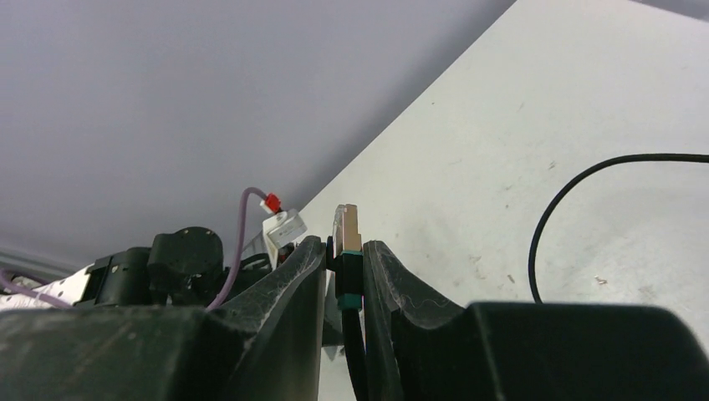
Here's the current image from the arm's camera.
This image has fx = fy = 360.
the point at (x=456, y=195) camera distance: 54.2 cm
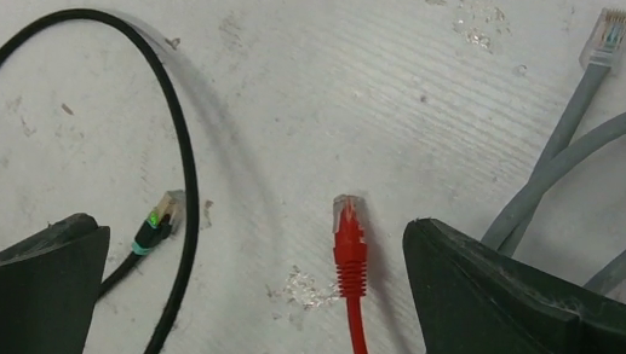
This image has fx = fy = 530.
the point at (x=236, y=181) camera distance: 26.8 cm
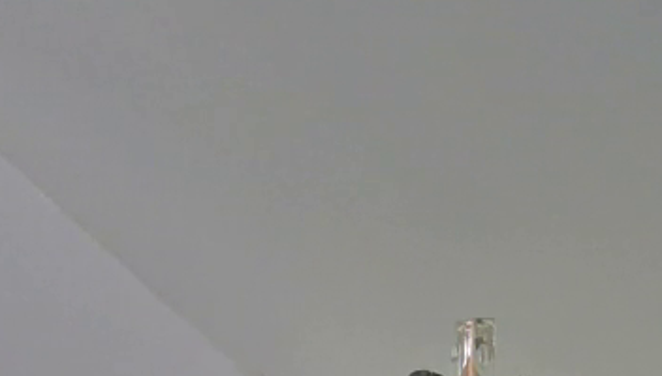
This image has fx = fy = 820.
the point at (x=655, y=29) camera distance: 38.1 cm
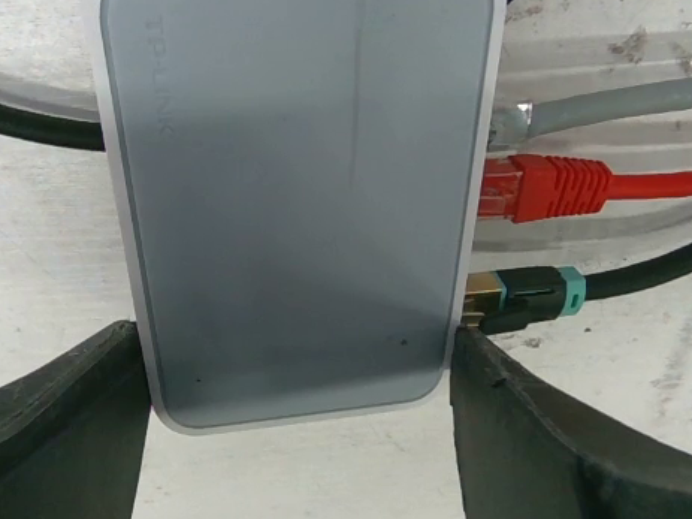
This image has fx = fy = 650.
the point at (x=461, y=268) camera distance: 13.5 cm
